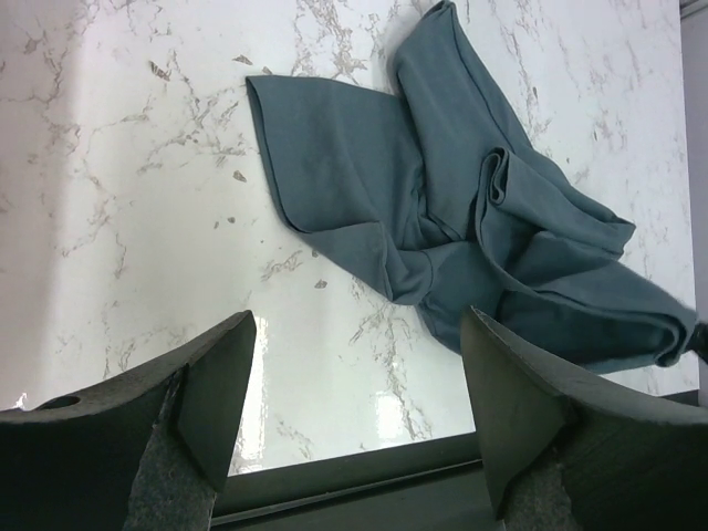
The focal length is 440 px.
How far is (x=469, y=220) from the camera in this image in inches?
15.57

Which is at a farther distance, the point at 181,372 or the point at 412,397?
the point at 412,397

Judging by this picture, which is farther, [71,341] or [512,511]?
[71,341]

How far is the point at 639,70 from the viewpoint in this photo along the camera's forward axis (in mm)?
659

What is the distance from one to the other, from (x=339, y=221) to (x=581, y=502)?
297 millimetres

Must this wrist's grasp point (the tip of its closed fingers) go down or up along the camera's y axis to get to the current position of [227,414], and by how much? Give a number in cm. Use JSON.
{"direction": "down", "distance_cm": 2.2}

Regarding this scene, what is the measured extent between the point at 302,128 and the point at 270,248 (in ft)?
0.330

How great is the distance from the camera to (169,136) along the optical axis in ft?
0.980

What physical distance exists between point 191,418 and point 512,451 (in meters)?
0.072

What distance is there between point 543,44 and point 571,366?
56.0 centimetres

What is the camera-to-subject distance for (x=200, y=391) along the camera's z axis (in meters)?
0.100

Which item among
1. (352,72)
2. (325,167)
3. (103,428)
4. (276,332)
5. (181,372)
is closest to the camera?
(103,428)

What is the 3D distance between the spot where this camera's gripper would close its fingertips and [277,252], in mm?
198

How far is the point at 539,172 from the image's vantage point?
0.475m

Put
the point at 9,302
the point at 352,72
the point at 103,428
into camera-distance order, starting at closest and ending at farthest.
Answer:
the point at 103,428 → the point at 9,302 → the point at 352,72

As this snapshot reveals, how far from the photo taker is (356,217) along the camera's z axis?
0.354 m

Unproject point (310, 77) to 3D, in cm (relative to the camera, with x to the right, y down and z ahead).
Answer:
(-4.1, -15.6, 35.5)

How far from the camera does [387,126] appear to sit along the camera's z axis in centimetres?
39.1

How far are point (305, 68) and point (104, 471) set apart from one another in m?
0.353

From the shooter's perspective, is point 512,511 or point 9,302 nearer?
point 512,511

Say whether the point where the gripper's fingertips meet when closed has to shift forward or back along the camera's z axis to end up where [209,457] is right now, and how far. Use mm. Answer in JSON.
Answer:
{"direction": "back", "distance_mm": 43}

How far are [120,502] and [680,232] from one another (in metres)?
0.842

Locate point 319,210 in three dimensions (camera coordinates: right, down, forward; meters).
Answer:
(-0.033, -0.046, 0.349)

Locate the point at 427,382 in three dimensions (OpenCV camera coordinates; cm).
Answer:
(6.3, 10.7, 40.2)

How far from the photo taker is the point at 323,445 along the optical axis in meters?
0.344

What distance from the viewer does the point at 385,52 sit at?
403 millimetres

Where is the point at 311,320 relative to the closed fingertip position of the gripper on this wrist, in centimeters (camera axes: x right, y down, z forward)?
(-3.7, 2.3, 19.6)
